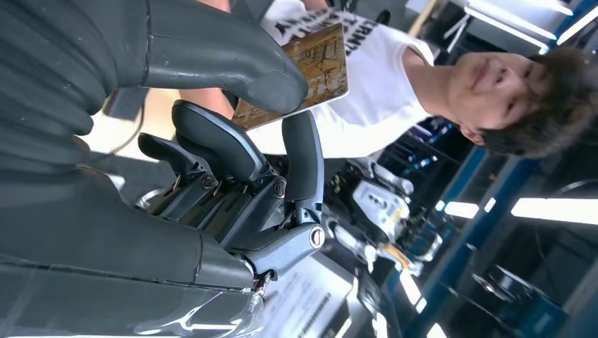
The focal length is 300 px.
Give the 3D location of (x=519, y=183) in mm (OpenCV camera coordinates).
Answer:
(2662, 127, 3615)

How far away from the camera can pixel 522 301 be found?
5.597 ft

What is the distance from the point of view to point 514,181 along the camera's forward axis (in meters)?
3.614

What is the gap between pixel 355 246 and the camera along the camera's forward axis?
6.210ft

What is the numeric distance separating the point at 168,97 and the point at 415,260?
5.925 feet

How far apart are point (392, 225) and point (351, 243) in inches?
10.84

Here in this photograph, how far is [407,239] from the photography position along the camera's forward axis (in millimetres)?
1951

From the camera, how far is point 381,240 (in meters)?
1.947

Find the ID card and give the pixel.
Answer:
(303, 67)

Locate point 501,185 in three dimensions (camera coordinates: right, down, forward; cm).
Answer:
(245.1, 15.3, 362.1)

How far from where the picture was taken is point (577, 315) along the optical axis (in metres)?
1.659

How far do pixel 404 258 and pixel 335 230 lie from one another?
46.2 cm

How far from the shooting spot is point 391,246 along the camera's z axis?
193.5 centimetres

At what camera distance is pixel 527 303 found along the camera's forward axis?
1.686 metres
